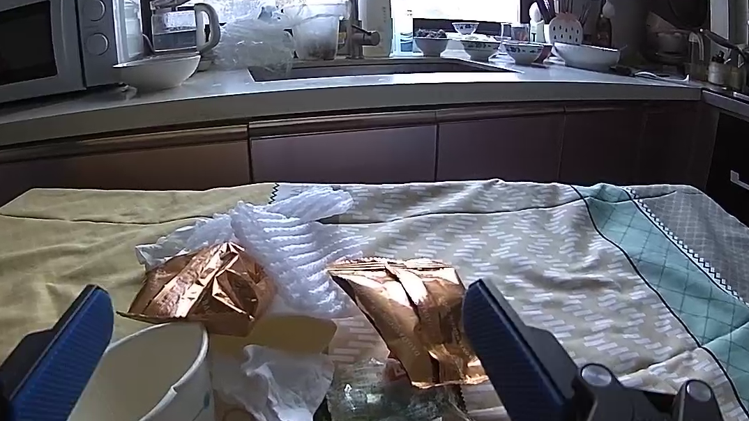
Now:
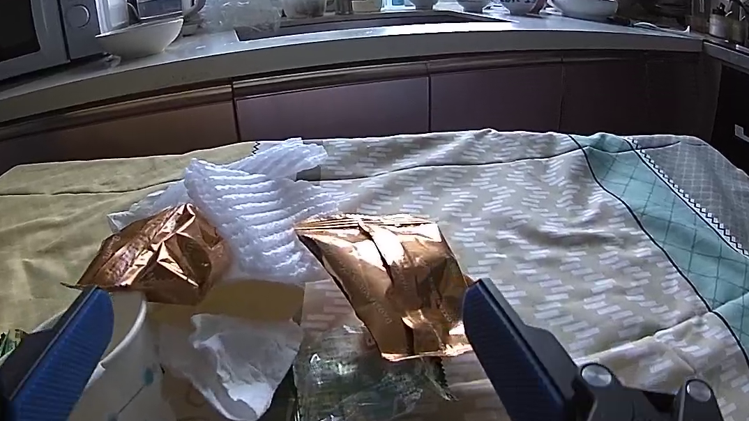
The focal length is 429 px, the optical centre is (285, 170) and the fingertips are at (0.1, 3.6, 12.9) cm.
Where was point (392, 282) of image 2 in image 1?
[419, 320]
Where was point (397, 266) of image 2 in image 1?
[422, 305]
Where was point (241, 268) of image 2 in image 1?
[287, 303]
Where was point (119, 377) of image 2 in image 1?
[186, 400]
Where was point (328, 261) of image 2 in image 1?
[360, 299]
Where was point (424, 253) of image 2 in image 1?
[445, 294]
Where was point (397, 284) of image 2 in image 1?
[423, 321]
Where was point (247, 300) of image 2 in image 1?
[287, 333]
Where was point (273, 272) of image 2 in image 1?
[315, 309]
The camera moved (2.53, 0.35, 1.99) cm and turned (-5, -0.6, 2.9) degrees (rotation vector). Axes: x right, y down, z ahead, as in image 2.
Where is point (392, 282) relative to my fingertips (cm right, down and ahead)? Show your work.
In image 1: (419, 320)
Lens distortion: too large to triangulate
Depth ~ 19.2 cm
Right of the camera ~ 5.0 cm
Down from the camera ~ 5.3 cm
From the fingertips = (right, down, depth) - fingertips = (5.0, 5.3, 19.2) - (0.1, 3.6, 12.9) = (4.9, 1.7, 6.3) cm
Would closing now pinch that exact spot? no
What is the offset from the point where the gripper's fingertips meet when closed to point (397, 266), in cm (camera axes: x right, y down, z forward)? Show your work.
In image 1: (422, 305)
Lens distortion: too large to triangulate
Depth ~ 20.0 cm
Right of the camera ~ 5.4 cm
Down from the camera ~ 4.7 cm
From the fingertips = (right, down, depth) - fingertips = (5.4, 4.7, 20.0) - (0.1, 3.6, 12.9) = (5.3, 1.1, 7.1) cm
Would closing now pinch that exact spot? no
